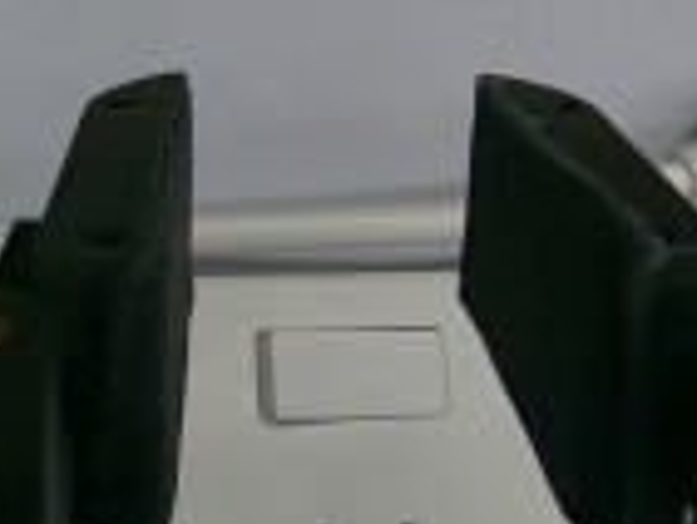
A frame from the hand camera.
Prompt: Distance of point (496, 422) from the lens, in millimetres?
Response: 171 millimetres.

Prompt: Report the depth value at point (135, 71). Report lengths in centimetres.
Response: 20.0 centimetres.

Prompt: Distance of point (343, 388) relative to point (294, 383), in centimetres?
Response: 0.8 centimetres.

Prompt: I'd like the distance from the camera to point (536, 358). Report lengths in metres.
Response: 0.099 metres.

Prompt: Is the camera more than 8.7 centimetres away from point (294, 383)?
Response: Yep.

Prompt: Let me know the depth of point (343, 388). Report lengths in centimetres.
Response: 16.7 centimetres.

